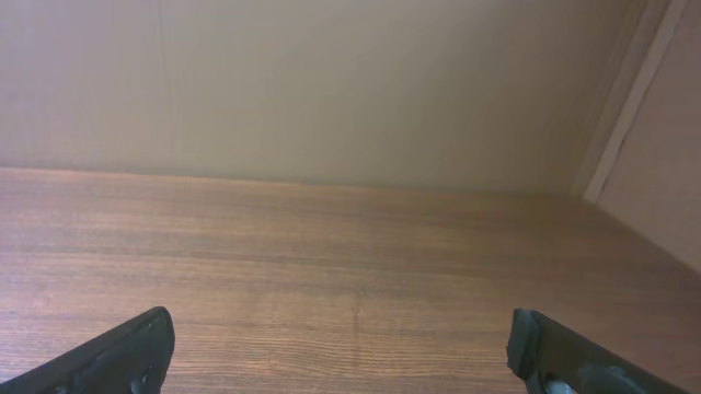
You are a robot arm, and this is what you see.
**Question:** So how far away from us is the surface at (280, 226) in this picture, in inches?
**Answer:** 19.5 inches

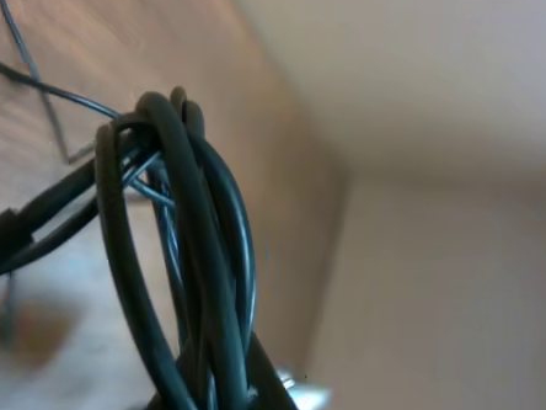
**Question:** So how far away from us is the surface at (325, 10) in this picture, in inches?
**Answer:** 18.4 inches

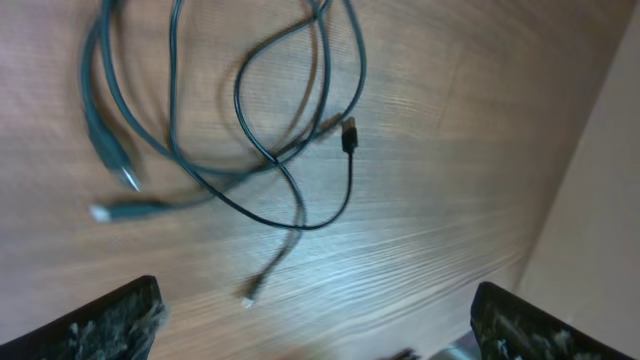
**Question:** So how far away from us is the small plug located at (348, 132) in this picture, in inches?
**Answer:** 10.7 inches

